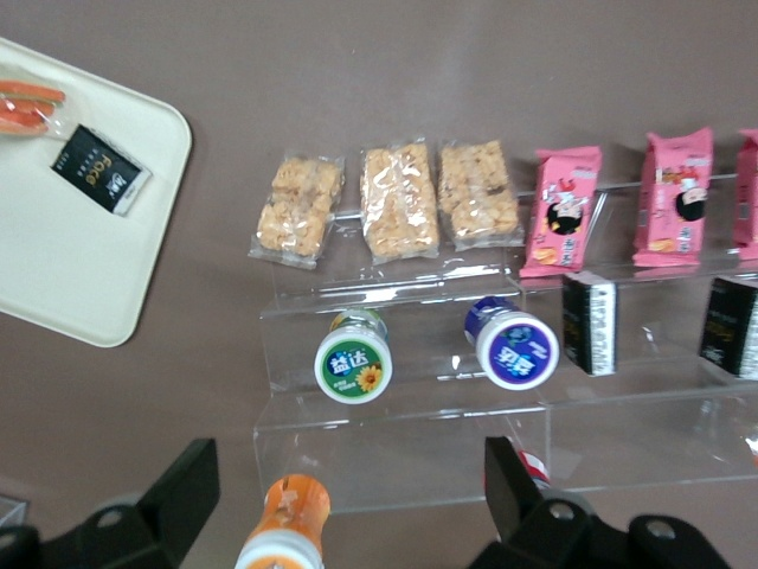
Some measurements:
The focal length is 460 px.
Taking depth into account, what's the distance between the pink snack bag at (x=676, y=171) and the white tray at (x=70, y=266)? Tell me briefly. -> Just about 23.8 in.
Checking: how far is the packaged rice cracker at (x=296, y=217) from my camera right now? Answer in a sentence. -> I'd estimate 16.8 in.
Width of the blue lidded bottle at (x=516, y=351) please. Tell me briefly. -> 2.1 in or so.
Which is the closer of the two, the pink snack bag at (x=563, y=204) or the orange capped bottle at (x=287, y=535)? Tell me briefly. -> The orange capped bottle, by the look of it.
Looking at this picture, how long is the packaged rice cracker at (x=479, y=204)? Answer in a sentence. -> That's around 4.0 in.
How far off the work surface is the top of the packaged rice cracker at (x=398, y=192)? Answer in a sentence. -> Its top is 2.2 in up.
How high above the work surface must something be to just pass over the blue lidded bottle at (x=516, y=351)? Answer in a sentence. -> Its top is 6.7 in up.
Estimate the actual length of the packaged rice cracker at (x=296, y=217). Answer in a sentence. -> I make the packaged rice cracker at (x=296, y=217) about 4.3 in.
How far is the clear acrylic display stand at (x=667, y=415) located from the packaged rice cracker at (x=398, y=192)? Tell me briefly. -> Approximately 15.0 in.
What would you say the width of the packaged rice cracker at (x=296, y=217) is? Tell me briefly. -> Around 2.5 in across.
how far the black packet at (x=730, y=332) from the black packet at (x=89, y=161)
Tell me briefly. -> Approximately 23.2 in.
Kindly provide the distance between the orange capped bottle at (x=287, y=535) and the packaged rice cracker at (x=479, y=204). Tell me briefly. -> Looks like 12.2 in.
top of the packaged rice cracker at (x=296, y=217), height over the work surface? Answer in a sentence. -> It reaches 2.2 in.
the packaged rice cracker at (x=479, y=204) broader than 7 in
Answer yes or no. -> No.
